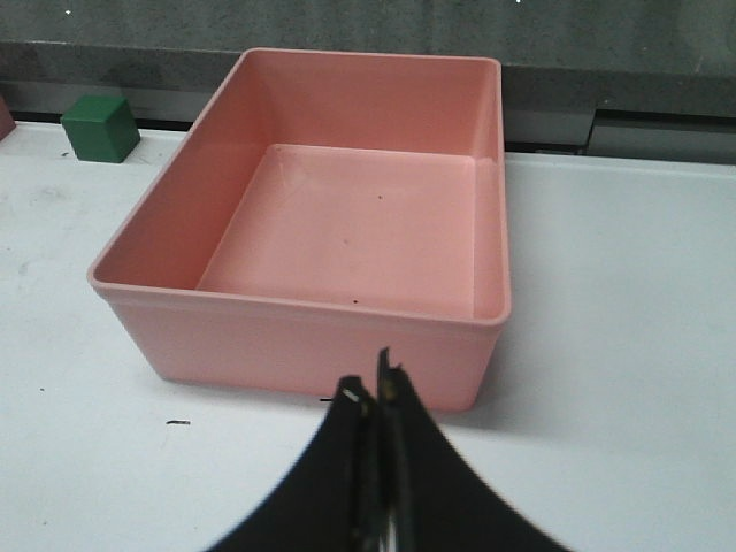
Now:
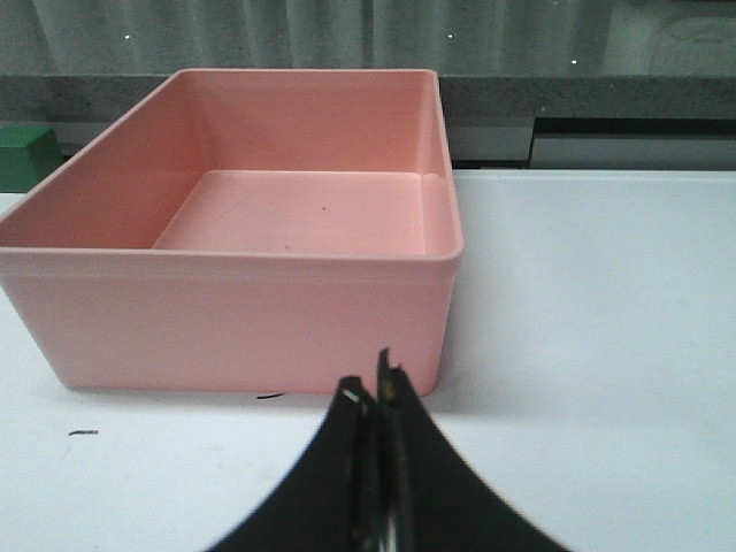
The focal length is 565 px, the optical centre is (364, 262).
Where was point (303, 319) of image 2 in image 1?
[363, 353]
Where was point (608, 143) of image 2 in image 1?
[671, 134]
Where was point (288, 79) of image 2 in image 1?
[351, 64]
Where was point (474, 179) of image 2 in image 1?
[529, 166]
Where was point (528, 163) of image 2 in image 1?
[585, 149]
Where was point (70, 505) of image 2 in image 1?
[173, 488]
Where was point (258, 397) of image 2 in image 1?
[321, 399]
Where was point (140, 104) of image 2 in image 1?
[213, 100]
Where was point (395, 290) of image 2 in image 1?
[445, 341]
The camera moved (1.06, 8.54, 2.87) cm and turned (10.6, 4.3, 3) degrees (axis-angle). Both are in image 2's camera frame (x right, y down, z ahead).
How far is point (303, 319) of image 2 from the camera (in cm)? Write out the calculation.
Same point in image 1: (363, 353)
Lens distortion: small
With the camera's turn undone = (363, 353) rotated by (-10.6, -4.3, -3) degrees = (327, 466)
Parallax in y = 466 - 319 = 147 px
Pixels from centre = 466 - 262 = 204 px
Depth = (focal length × move down - pixels from centre × move ahead) / parallax = (565 × 8.54 - 204 × 2.87) / 147 = (4825.1 - 585.48) / 147 = 4239.62 / 147 = 28.8 cm
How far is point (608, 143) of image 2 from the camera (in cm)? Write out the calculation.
Same point in image 1: (671, 134)
Lens distortion: small
With the camera's turn undone = (671, 134) rotated by (-10.6, -4.3, -3) degrees = (607, 230)
Parallax in y = 230 - 143 = 87 px
Pixels from centre = 230 - 262 = -32 px
Depth = (focal length × move down - pixels from centre × move ahead) / parallax = (565 × 8.54 - (-32) × 2.87) / 87 = (4825.1 - (-91.84)) / 87 = 4916.94 / 87 = 56.5 cm
